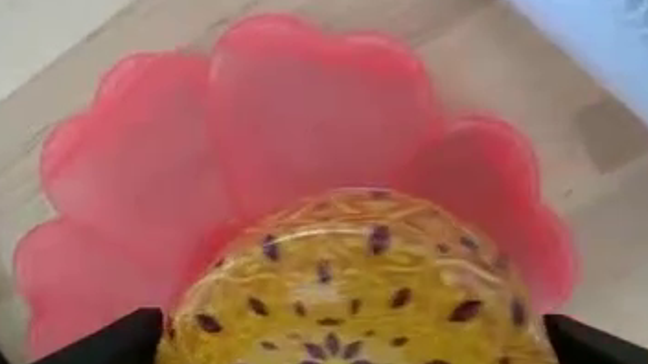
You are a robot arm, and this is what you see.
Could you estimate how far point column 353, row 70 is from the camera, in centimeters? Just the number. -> 12.7
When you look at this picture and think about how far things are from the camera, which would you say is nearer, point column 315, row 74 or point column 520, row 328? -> point column 520, row 328
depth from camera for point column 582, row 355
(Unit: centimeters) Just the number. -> 9.0
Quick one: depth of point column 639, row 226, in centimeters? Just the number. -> 12.9
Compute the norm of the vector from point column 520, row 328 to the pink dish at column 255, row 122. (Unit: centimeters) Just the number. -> 7.4
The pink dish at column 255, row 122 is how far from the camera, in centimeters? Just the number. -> 13.3
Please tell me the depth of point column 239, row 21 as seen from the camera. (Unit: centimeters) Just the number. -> 13.4
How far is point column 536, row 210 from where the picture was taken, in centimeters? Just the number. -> 12.7
